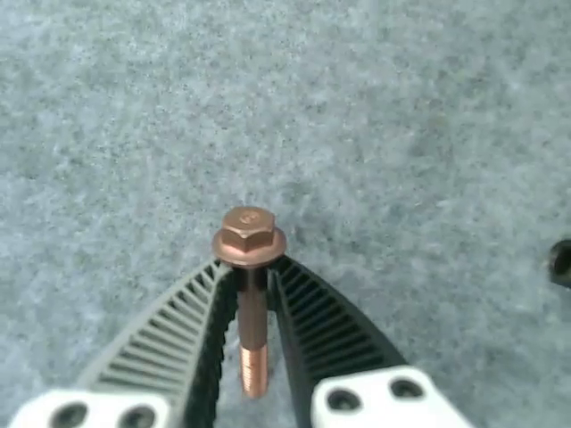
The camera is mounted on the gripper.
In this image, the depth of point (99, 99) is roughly 172 millimetres.
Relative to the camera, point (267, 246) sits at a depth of 120 millimetres.
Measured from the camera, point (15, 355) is 157 millimetres away.
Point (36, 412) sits 70 millimetres from the camera.
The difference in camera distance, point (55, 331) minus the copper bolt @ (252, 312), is 29 millimetres.
